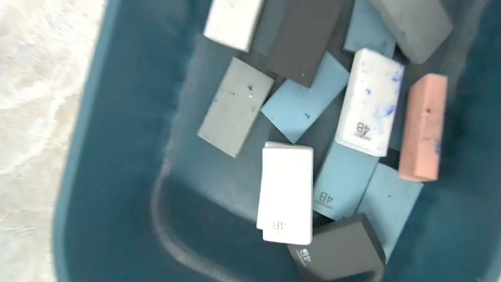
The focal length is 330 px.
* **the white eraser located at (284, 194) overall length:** 5 centimeters
